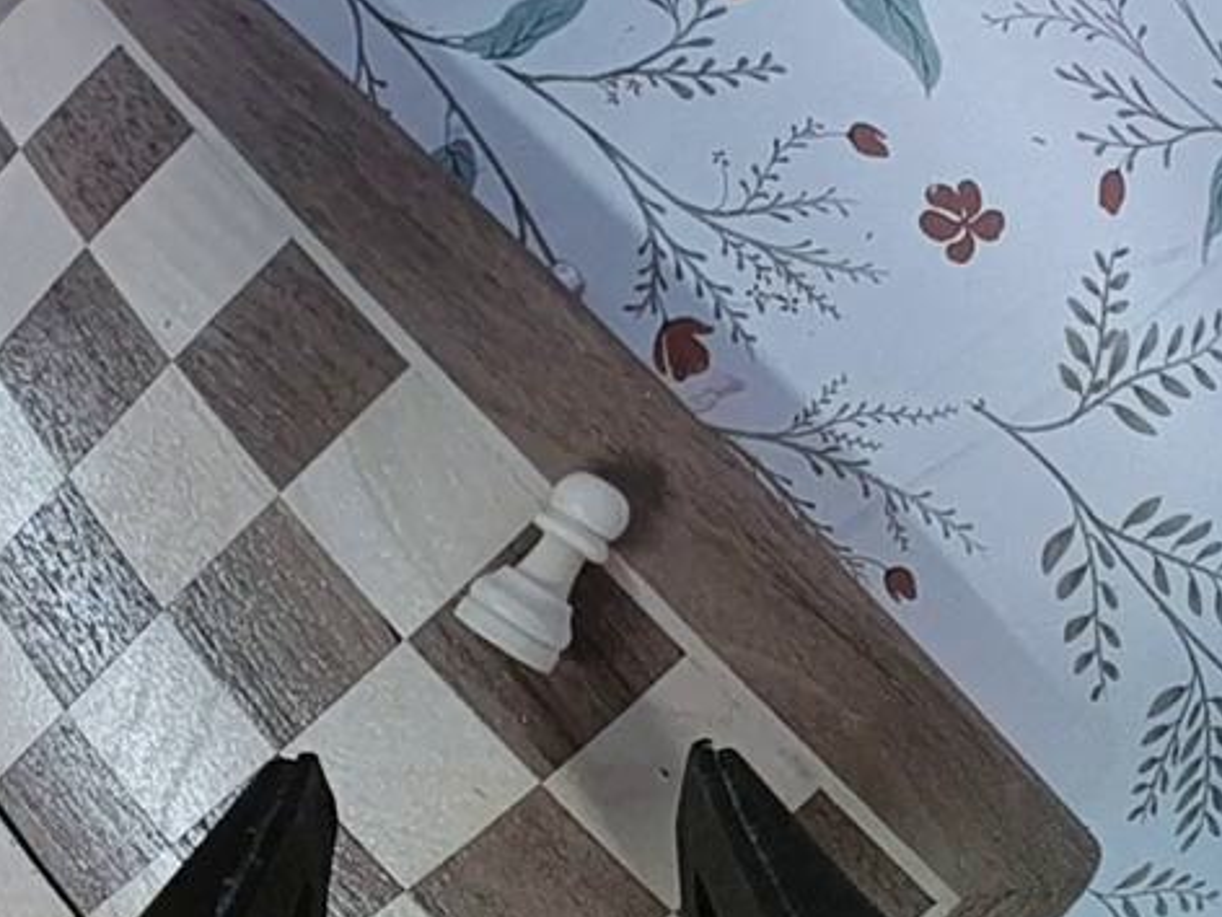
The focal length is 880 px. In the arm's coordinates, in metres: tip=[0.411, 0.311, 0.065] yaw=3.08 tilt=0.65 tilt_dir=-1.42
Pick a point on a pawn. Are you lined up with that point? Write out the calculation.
Pawn: pixel (516, 607)
Where the gripper would land, going straight down: (533, 730)
Gap right in the image: about 0.000 m
Gap up in the image: about 0.020 m
Image right, in the arm's axes = (cos(yaw), sin(yaw)) = (cos(3.08), sin(3.08)) = (-0.998, 0.062)
Image up, in the arm's axes = (-sin(yaw), cos(yaw)) = (-0.062, -0.998)
Move = gap right * image right + gap up * image up = 0.000 * (-0.998, 0.062) + 0.020 * (-0.062, -0.998) = (-0.001, -0.020) m
Goal = tip + move = (0.411, 0.311) + (-0.001, -0.020) = (0.410, 0.291) m
Distance to move = sqrt((-0.001)^2 + (-0.020)^2) = 0.02002 m
Lined up (within 0.02 m)? 0.02002 >= 0.02, so no
